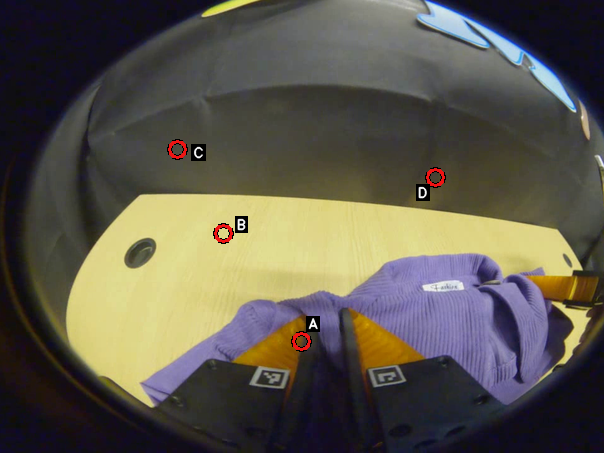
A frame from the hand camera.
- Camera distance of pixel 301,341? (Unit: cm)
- 9.7cm.
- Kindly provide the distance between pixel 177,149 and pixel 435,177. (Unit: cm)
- 43.1cm.
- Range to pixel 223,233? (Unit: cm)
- 24.0cm.
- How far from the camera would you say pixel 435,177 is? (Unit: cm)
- 24.7cm.
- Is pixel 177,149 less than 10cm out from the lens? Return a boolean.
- False
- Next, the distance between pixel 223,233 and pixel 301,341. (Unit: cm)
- 18.5cm.
